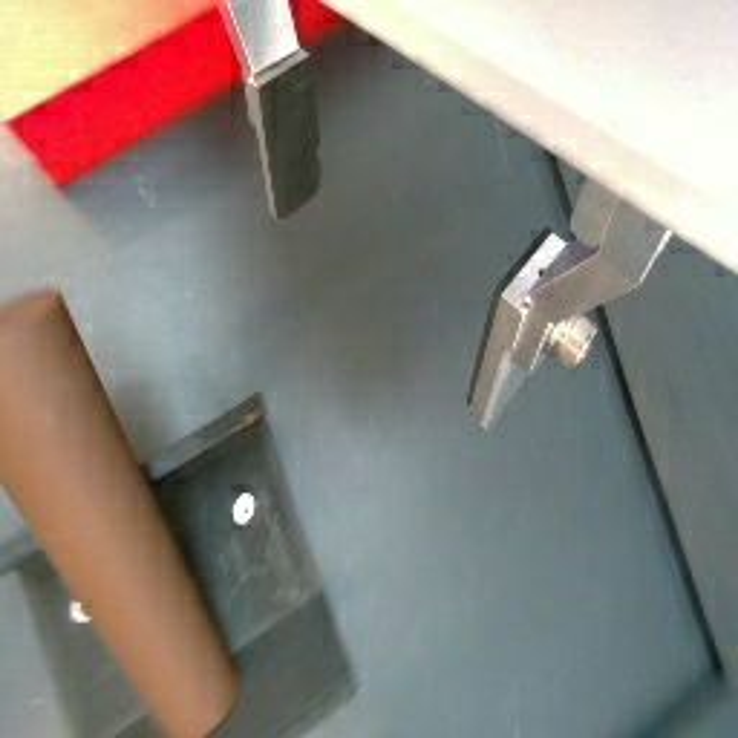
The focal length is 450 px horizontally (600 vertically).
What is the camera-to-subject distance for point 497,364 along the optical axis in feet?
0.426

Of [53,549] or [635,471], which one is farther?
[635,471]

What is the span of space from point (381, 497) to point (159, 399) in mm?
121

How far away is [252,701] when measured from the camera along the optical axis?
198 millimetres

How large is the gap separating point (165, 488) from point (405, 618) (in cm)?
13.3

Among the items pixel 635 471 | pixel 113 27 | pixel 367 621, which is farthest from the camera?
pixel 635 471

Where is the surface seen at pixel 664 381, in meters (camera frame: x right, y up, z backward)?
(0.180, -0.006, -0.264)

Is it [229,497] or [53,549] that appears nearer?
[53,549]

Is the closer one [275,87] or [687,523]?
[275,87]

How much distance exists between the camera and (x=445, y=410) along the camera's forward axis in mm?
256

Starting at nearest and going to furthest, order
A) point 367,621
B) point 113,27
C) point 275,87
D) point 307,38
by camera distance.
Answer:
point 275,87 → point 113,27 → point 367,621 → point 307,38

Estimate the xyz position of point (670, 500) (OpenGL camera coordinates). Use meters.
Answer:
(0.189, -0.060, -0.272)

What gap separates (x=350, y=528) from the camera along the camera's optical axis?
0.239 metres

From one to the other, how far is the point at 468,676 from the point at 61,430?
0.218 metres

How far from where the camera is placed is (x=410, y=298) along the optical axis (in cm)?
25.7

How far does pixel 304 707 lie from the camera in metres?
0.193

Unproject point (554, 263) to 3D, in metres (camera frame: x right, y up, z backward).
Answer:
(0.050, 0.020, -0.115)

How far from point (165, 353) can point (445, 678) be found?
196mm

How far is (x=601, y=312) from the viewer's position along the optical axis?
0.283m

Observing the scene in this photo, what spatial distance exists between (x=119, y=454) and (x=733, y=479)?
310mm

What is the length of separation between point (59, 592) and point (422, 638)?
0.582 feet

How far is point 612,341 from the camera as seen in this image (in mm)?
283

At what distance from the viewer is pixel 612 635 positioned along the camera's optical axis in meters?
0.266
